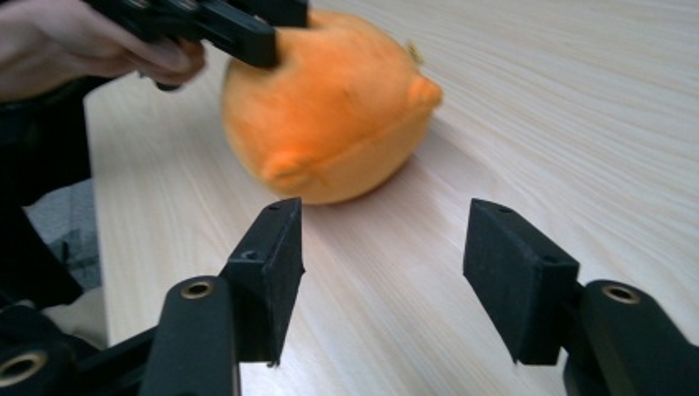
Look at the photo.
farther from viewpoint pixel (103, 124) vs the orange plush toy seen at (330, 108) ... Pixel (103, 124).
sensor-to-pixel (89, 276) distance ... 1194 mm.
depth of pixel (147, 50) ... 199 mm.
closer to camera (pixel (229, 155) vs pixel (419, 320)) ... Pixel (419, 320).
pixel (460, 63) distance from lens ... 332 mm.
